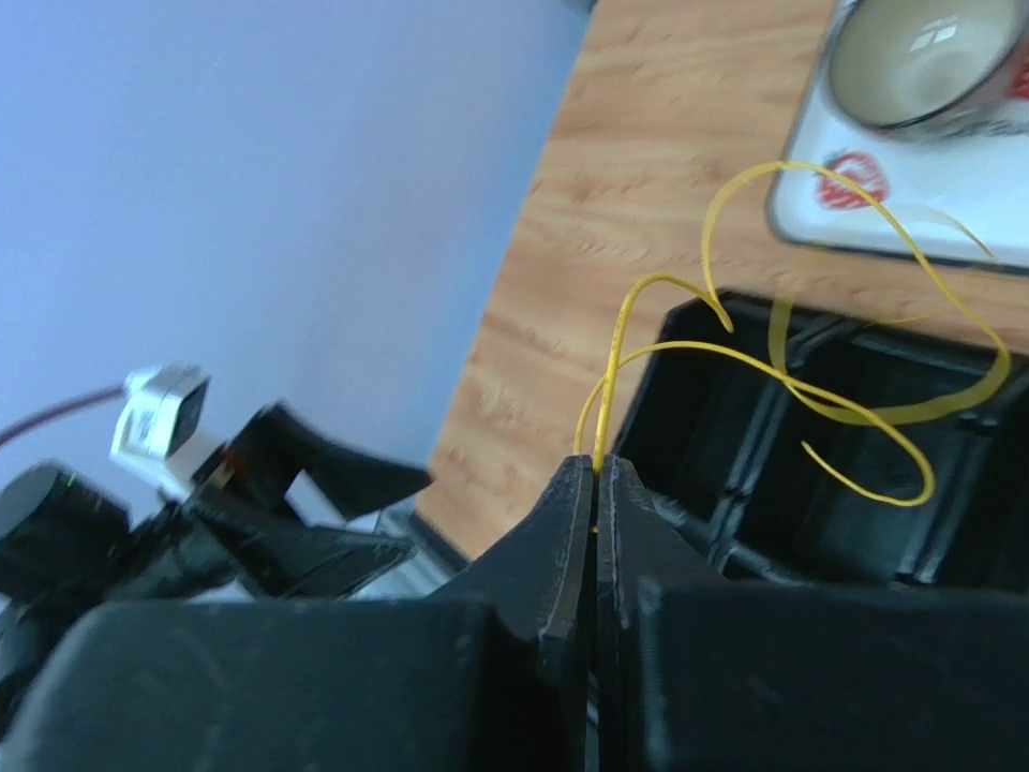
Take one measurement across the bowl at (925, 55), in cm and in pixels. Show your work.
True size ≈ 12.4 cm
Edges: (825, 68), (1019, 68)
Size in the image = 1019 - 825 = 194 px
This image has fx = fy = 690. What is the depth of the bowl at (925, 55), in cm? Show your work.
Depth = focal length * true size / size in the image = 690 * 12.4 / 194 = 44.1 cm
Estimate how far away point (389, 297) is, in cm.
84.2
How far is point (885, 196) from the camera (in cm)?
51.5
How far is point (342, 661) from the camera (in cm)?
3.2
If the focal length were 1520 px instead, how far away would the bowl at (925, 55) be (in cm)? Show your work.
Depth = focal length * true size / size in the image = 1520 * 12.4 / 194 = 97.2 cm
